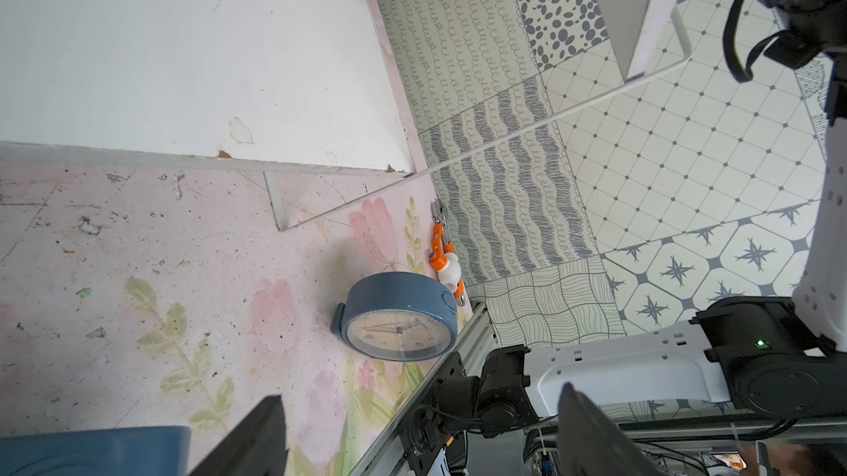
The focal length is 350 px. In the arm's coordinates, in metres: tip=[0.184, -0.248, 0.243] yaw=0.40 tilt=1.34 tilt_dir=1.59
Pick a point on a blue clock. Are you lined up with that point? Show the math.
Blue clock: at (394, 320)
Spot straight below the gripper: (182, 447)
Gap right in the picture ≈ 0.183 m
Gap up in the picture ≈ 0.121 m
Picture right, in the arm's axes = (cos(yaw), sin(yaw)) = (cos(0.40), sin(0.40)) = (0.921, 0.389)
Picture up, in the arm's axes = (-sin(yaw), cos(yaw)) = (-0.389, 0.921)
Move = gap right × picture right + gap up × picture up = 0.183 × (0.921, 0.389) + 0.121 × (-0.389, 0.921) = (0.121, 0.183) m
New position = tip + move = (0.184, -0.248) + (0.121, 0.183) = (0.305, -0.065) m
Distance to move = √(0.121² + 0.183²) = 0.219 m
Lined up (within 0.02 m)? 0.219 ≥ 0.02, so no
